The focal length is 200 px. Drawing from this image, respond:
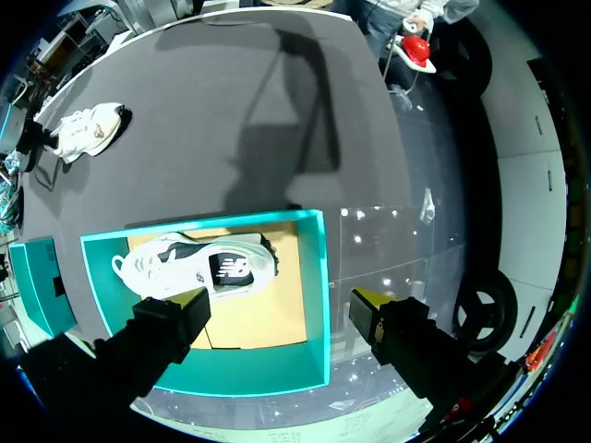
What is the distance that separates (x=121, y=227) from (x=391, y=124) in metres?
0.659

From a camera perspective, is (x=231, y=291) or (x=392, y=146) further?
(x=392, y=146)

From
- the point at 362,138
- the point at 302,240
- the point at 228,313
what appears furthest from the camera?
the point at 362,138

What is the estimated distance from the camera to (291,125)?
13.75 inches

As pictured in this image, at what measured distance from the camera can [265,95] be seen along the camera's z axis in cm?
33.8

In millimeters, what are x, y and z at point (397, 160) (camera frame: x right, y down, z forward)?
(252, -141, 388)

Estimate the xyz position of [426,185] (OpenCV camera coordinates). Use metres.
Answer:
(1.082, -0.275, 1.249)

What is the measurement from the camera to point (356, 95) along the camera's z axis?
366 millimetres

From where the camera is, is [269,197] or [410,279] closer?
[269,197]

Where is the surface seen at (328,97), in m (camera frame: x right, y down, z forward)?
(0.085, -0.268, 0.357)

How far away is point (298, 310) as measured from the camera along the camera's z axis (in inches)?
14.36

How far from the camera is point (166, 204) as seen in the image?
0.322 m

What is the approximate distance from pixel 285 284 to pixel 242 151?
0.861 ft

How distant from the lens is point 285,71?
1.116 ft

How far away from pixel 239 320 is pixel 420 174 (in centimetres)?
153.3

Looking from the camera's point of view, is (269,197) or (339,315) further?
(339,315)

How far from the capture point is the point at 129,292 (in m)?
0.279

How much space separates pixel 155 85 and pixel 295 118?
1.162 feet

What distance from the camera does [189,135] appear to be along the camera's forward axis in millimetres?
321

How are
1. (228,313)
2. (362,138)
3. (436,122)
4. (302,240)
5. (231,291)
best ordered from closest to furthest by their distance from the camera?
1. (231,291)
2. (302,240)
3. (228,313)
4. (362,138)
5. (436,122)

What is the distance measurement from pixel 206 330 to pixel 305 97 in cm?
53.2

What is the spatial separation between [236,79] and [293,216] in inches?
13.19

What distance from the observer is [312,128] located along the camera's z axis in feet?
1.167
